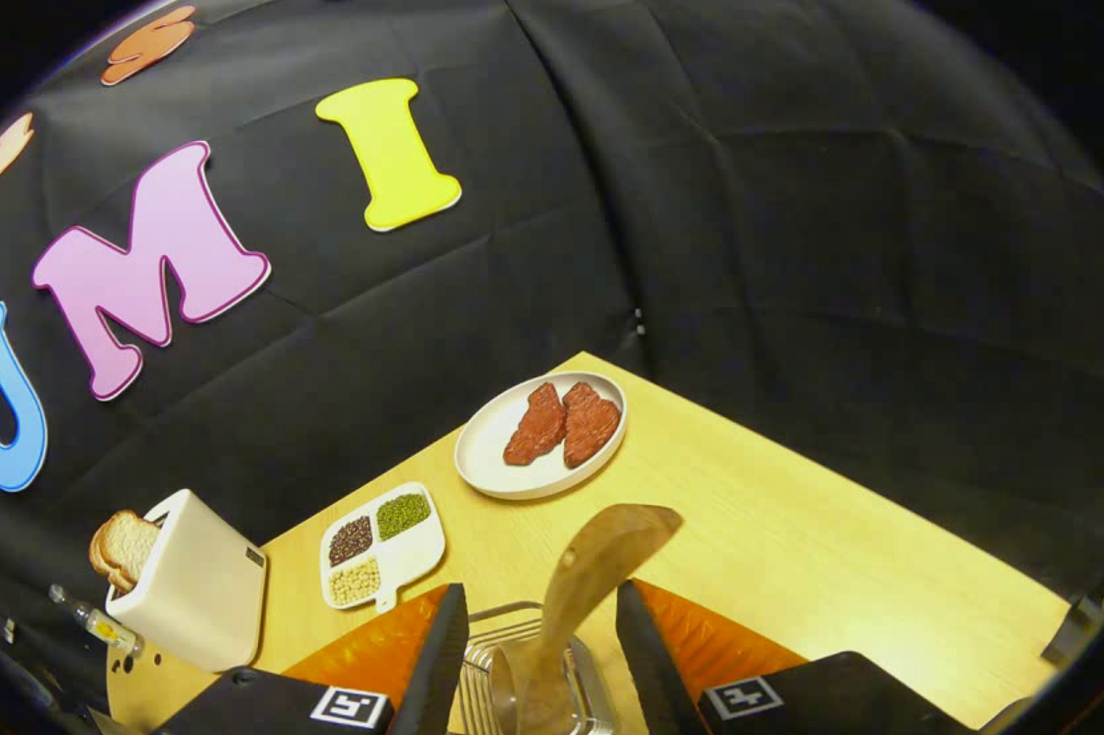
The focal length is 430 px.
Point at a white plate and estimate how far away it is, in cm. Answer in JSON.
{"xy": [492, 448], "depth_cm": 48.7}
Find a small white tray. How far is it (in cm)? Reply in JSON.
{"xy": [383, 550], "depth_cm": 39.6}
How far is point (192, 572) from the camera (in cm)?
30.5
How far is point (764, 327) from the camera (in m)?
0.675
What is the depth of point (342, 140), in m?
0.487
